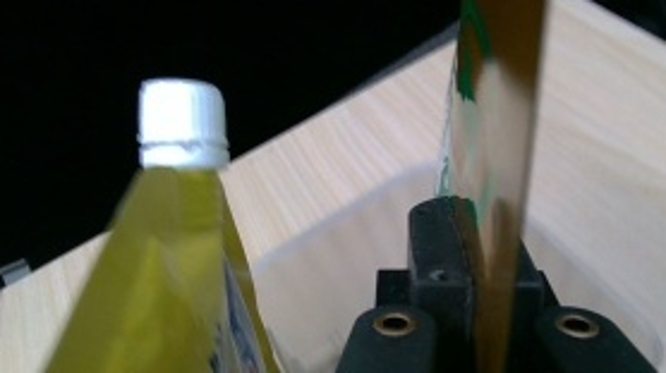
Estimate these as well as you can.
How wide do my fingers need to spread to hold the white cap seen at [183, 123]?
0.019 metres
